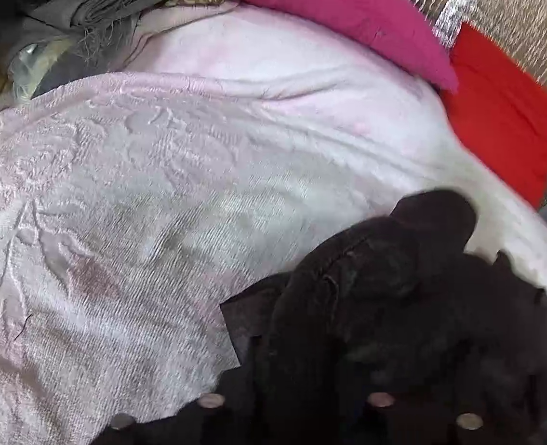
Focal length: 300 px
### Depth to point (230, 230), please.
It's about 0.179 meters away.

### Is it more than 0.097 meters from the camera to point (209, 163)?
yep

### Give the depth of point (196, 169) relative to the camera.
Around 0.210 meters.

### Find the distance between point (294, 224) and the camera.
Somewhere near 0.199 meters.

### Camera-to-point (379, 197) range?
It's 0.256 meters away.

